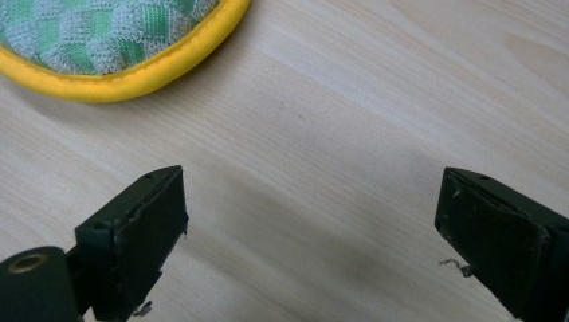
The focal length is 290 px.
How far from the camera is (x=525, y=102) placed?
13.2 centimetres

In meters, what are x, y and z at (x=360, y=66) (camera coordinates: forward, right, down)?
(0.135, 0.035, -0.044)

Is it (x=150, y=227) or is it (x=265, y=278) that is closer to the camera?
(x=150, y=227)

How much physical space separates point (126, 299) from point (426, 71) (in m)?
0.142

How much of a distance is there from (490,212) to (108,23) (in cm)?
13.5

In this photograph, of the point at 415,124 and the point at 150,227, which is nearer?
the point at 150,227

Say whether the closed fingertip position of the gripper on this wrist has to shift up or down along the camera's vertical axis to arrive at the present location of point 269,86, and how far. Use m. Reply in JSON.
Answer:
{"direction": "up", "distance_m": 0.040}

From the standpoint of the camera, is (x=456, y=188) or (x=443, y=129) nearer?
(x=456, y=188)

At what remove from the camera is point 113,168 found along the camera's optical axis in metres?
0.127

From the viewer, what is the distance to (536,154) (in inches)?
5.04

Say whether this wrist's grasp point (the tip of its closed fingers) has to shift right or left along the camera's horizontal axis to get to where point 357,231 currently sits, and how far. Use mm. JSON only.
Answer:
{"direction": "right", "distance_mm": 22}

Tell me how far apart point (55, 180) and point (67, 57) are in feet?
0.179

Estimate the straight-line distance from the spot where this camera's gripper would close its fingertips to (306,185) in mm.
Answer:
14

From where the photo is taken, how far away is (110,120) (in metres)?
0.130

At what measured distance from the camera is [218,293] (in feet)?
0.389

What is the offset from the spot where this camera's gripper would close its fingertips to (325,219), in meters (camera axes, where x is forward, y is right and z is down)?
(0.011, 0.009, 0.018)

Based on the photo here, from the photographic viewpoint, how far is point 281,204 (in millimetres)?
124

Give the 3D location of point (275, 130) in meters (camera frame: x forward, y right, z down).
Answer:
(0.130, -0.004, -0.013)

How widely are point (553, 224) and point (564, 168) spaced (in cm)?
9.7

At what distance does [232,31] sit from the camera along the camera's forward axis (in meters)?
0.138

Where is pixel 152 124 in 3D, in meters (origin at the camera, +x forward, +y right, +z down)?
(0.130, -0.059, -0.016)

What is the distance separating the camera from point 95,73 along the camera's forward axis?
0.110 m

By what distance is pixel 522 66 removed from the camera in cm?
13.5

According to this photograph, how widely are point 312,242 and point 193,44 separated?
0.306ft

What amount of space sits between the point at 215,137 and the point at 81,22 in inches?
2.49
